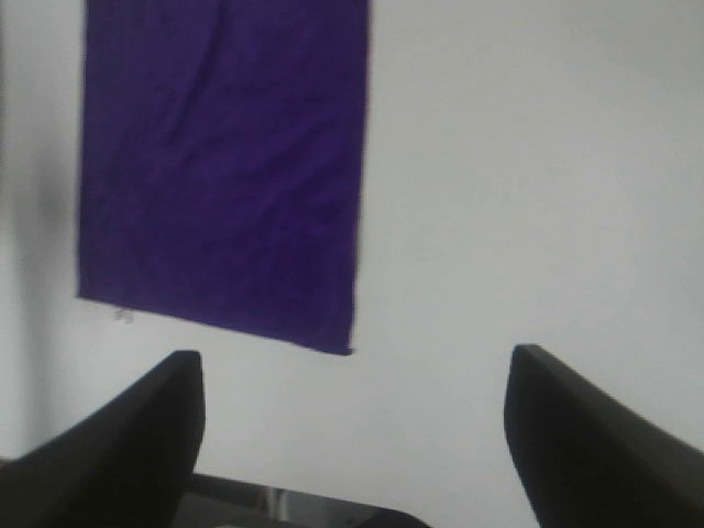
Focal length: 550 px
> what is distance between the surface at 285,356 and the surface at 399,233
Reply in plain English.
The real-world distance between the surface at 285,356 and the surface at 399,233 is approximately 5.1 inches.
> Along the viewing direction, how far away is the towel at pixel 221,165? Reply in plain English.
The range from the camera to the towel at pixel 221,165 is 16.8 inches.
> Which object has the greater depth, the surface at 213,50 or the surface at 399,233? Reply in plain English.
Given the surface at 213,50 and the surface at 399,233, the farther one from the lens is the surface at 213,50.
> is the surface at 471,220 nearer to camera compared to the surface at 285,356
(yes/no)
yes
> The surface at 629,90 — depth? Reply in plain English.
From the lens, the surface at 629,90 is about 12.1 inches away.
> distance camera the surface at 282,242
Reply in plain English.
The distance from the camera to the surface at 282,242 comes out to 16.0 inches.
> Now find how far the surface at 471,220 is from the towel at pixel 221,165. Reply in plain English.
As the crow flies, the towel at pixel 221,165 to the surface at 471,220 is 7.8 inches.
